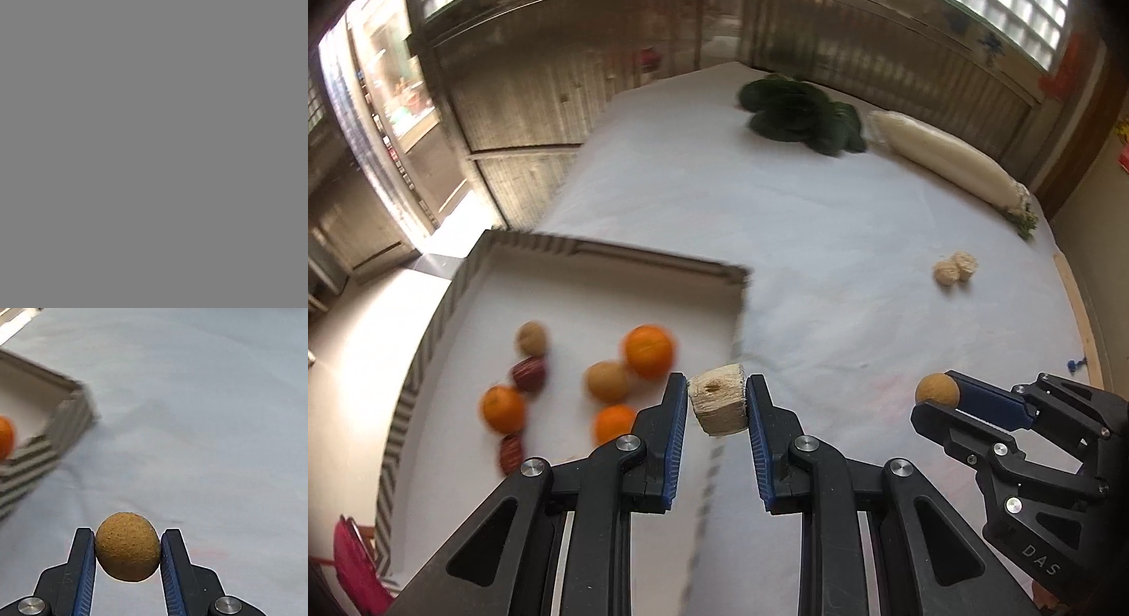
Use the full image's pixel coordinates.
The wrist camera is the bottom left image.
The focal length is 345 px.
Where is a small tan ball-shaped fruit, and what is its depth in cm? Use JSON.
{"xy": [127, 546], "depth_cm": 11.1}
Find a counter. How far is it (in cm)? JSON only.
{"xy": [230, 391], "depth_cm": 24.6}
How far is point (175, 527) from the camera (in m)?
0.20
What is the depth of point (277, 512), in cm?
18.6
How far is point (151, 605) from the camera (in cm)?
17.4
